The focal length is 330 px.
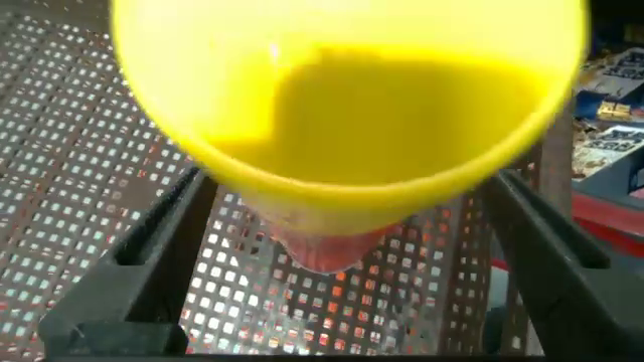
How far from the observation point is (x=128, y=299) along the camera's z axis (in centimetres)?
7.2

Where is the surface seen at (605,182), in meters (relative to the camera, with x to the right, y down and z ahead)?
(0.481, -0.005, 0.552)

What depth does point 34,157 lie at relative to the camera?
27.4 centimetres

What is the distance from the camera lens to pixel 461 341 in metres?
0.222

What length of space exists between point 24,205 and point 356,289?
0.272 metres

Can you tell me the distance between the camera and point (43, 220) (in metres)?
0.260

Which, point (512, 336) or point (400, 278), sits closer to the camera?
point (512, 336)

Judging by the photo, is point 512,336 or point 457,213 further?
point 457,213

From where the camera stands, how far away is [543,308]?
3.53 inches

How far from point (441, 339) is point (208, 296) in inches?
6.73

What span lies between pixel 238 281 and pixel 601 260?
8.73 inches

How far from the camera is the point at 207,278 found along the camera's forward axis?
0.822 ft

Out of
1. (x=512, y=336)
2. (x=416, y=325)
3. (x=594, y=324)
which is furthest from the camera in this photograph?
(x=416, y=325)

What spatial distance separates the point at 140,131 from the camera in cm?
28.1

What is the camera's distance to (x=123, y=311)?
0.070 meters

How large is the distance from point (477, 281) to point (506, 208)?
141 mm

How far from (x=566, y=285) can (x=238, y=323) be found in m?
0.217

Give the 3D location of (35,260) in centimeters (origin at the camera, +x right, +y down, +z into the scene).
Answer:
(-22.0, 5.9, 25.3)

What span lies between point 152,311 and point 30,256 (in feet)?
0.836

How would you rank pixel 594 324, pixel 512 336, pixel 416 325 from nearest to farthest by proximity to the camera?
pixel 594 324 < pixel 512 336 < pixel 416 325

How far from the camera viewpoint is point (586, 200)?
555 mm

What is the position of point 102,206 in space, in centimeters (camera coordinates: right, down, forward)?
(-17.5, 1.7, 26.3)

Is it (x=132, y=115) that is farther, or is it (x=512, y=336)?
(x=132, y=115)
